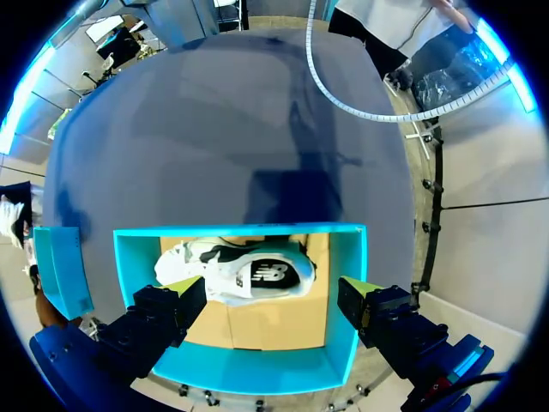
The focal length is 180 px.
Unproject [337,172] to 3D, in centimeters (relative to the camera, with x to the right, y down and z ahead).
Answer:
(13.3, -7.8, 35.4)

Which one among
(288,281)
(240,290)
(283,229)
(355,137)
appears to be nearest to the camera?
(283,229)

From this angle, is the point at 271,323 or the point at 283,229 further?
the point at 271,323

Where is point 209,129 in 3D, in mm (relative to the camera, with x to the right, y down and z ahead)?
(-141, -179, 357)

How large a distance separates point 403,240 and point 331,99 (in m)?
0.379

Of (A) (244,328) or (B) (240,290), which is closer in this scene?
(B) (240,290)

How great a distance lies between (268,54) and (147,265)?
60.1cm

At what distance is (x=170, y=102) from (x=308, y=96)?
0.357 m

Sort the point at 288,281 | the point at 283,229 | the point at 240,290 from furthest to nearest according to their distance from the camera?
1. the point at 288,281
2. the point at 240,290
3. the point at 283,229

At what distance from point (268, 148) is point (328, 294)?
0.325m

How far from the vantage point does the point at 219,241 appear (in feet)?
1.026

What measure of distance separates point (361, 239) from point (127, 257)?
36.1 centimetres

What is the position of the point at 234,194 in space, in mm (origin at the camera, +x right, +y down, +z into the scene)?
(-75, -30, 349)

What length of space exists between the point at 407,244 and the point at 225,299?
41.5 centimetres

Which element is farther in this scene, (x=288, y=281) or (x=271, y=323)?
(x=271, y=323)

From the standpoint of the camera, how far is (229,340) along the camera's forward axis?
1.068 ft

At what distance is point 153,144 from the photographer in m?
0.356

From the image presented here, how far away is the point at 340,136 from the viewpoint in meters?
0.359

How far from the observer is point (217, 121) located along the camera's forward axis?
1.177 feet

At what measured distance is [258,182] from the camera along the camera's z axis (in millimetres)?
351

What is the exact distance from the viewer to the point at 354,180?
0.353 metres

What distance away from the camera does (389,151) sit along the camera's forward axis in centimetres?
35.8

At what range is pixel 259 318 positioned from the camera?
0.331 meters
